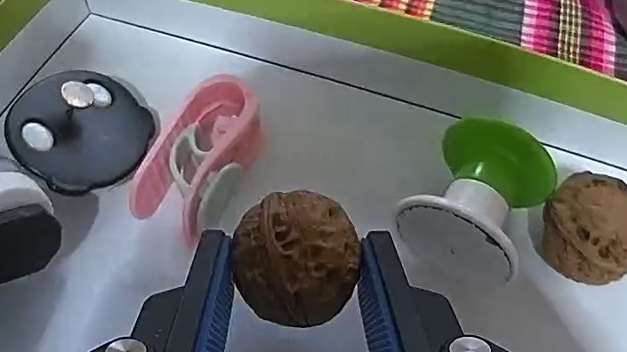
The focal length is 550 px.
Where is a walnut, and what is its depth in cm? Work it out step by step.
Location: (295, 245)
Edge pixels: (296, 191), (296, 326)
Size in pixels = 326 - 191 = 135 px
True size ~ 2.9 cm
Depth = focal length * true size / size in pixels = 550 * 2.9 / 135 = 11.8 cm
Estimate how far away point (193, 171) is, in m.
0.145
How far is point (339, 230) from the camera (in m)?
0.111
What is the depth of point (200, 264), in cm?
10.4
